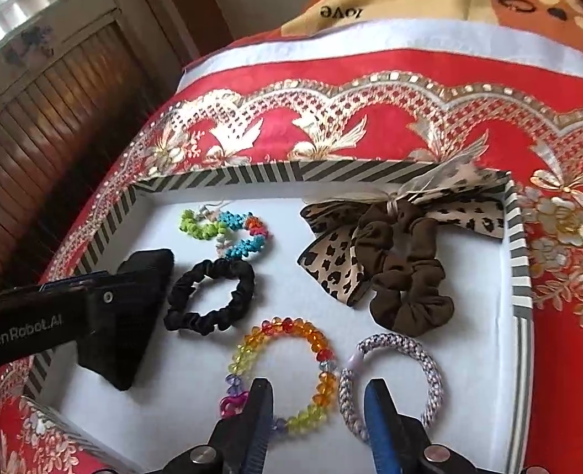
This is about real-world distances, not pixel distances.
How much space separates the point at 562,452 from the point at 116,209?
383 millimetres

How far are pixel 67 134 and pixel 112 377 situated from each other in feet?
1.55

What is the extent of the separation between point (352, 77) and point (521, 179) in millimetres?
186

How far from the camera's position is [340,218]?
22.0 cm

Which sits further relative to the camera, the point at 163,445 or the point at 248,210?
the point at 248,210

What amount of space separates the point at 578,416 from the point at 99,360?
0.974 ft

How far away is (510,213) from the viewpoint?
0.566 feet

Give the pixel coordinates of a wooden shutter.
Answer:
[51, 94]

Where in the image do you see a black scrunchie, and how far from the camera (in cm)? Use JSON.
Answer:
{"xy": [211, 304], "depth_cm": 22.7}

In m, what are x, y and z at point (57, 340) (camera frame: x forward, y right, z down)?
(0.158, -0.138, 0.052)

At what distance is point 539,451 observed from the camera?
10.9 centimetres

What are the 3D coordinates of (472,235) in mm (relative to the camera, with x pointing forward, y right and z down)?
(199, 116, -5)

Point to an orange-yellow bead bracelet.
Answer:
[287, 370]

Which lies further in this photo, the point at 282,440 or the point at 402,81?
the point at 402,81

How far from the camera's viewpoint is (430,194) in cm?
19.4

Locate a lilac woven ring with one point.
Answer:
[393,382]

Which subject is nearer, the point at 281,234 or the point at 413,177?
the point at 413,177

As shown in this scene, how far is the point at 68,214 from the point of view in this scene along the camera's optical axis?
495 mm

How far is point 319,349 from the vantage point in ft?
0.58

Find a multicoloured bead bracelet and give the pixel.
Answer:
(227,232)

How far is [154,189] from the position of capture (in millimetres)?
310

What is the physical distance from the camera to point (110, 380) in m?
0.20

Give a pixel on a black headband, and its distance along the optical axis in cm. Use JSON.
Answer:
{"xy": [238, 306], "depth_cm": 20.9}
